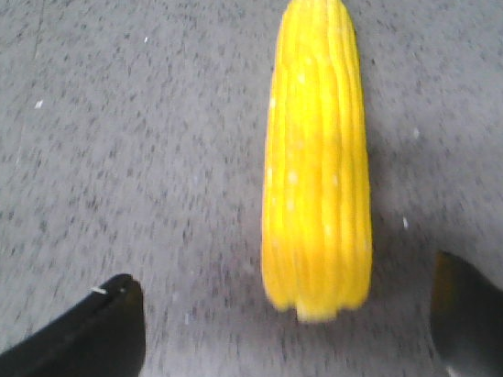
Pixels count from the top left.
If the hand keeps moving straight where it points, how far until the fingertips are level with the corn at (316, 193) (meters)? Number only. 0.086
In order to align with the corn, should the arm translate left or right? right
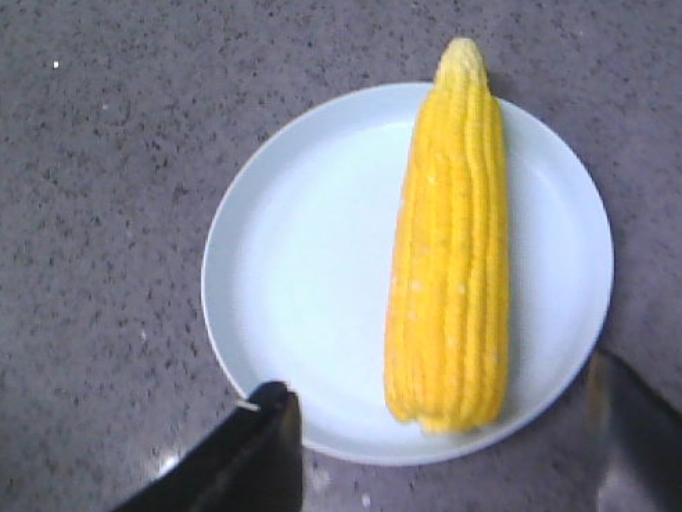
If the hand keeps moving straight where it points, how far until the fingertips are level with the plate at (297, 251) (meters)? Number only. 0.209
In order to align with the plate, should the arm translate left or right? left
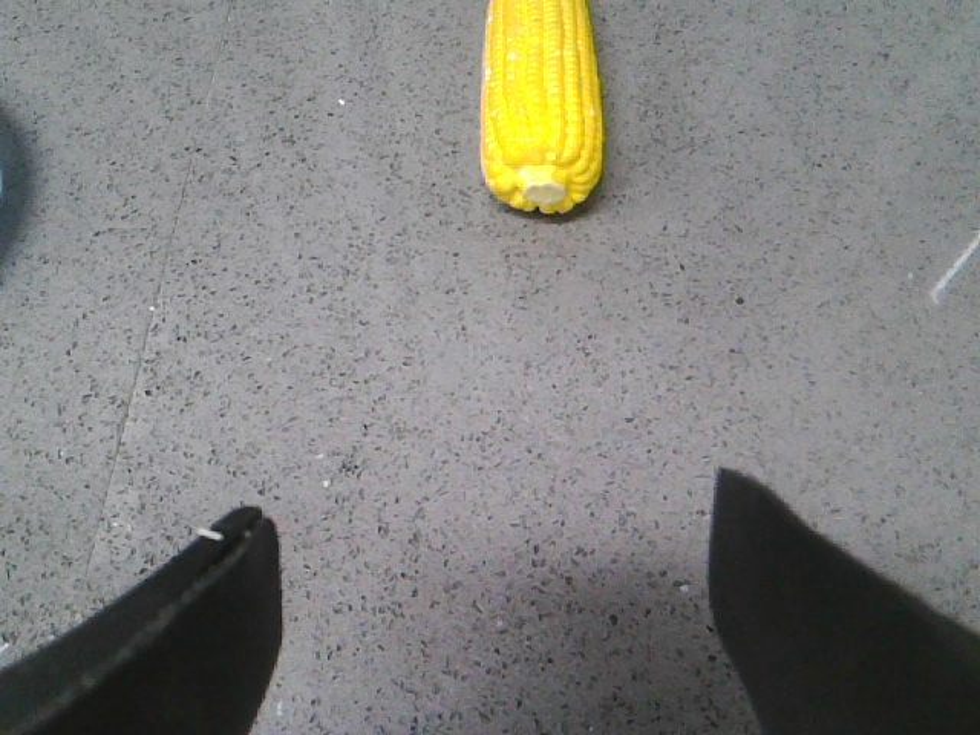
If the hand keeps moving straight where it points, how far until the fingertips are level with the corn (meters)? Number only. 0.221
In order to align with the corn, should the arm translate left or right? right
